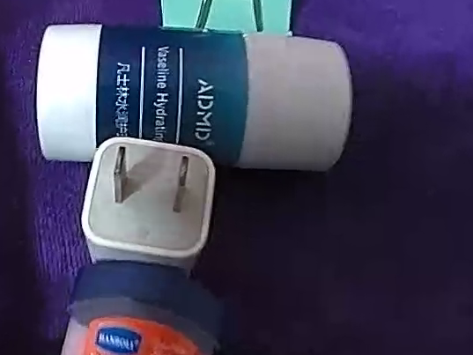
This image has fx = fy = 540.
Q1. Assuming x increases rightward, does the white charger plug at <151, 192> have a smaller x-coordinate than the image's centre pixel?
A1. yes

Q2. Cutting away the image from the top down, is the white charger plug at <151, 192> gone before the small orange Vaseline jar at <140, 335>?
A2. yes

